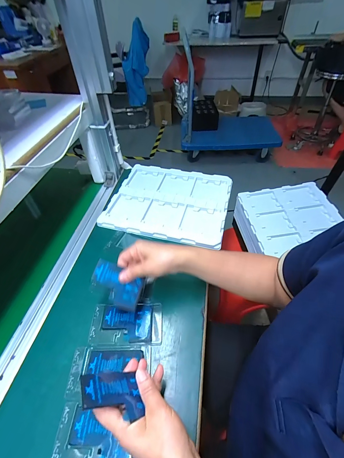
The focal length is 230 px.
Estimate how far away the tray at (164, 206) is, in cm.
65.6
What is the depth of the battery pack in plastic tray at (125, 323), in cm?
42.7
